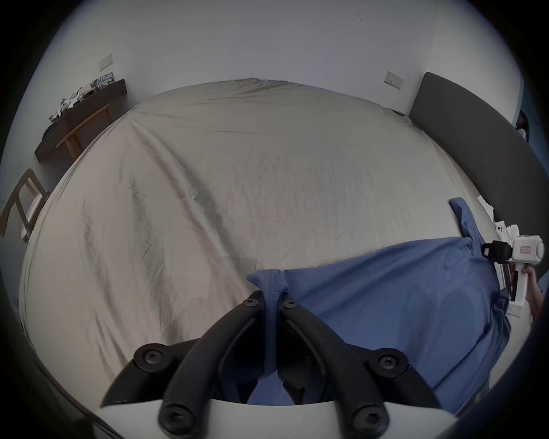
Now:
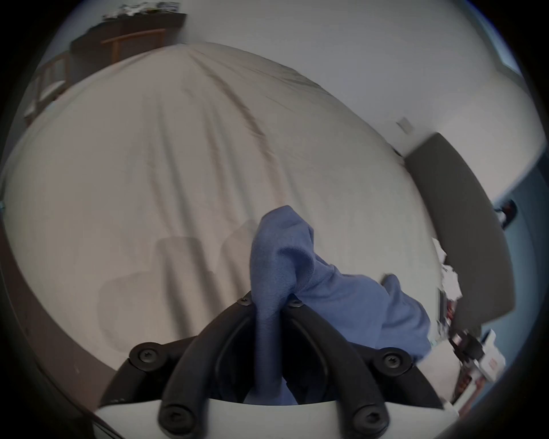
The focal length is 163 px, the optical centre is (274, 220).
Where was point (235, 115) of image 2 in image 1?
[164, 198]
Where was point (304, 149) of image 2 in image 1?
[284, 198]
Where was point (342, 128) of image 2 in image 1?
[332, 119]
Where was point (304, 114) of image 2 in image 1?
[274, 128]
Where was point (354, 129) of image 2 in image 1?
[347, 111]
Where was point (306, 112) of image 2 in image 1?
[277, 123]
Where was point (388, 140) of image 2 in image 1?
[384, 104]
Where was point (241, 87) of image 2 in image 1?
[179, 138]
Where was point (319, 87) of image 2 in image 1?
[287, 83]
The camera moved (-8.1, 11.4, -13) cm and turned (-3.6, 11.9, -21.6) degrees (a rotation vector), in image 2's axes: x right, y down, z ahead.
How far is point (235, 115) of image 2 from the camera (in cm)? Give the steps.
In image 1: (164, 198)
Lens distortion: too large to triangulate
Depth by eye ≈ 28.1 cm
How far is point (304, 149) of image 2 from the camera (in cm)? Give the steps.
In image 1: (284, 198)
Lens distortion: too large to triangulate
Depth by eye ≈ 33.2 cm
